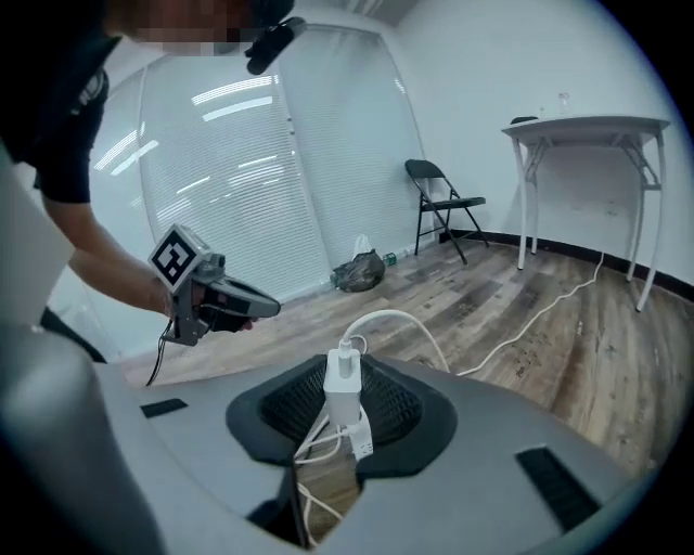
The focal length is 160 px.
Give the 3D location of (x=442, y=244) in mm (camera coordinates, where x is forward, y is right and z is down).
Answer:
(1461, 968, -303)

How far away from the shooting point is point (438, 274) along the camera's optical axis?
3.088 ft

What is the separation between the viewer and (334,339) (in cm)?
66.6

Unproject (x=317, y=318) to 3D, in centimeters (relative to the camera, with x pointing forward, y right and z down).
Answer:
(85.8, -14.5, 23.0)

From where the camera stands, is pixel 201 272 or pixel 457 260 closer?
pixel 201 272

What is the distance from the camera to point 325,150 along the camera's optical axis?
3.285 feet

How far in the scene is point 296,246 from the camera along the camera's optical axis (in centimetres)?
111.0

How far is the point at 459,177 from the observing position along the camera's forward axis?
1.197m

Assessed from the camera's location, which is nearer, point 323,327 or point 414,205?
point 323,327

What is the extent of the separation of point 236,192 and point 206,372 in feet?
3.477

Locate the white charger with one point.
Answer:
(344, 384)

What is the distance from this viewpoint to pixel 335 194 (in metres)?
1.113

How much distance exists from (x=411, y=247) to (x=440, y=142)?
106.1 cm

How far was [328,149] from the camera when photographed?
100.3cm

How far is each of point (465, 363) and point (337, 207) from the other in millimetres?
1144

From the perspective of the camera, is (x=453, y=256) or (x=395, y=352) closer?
(x=395, y=352)

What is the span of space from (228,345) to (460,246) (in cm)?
191.9

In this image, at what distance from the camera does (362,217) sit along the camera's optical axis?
1.227 meters
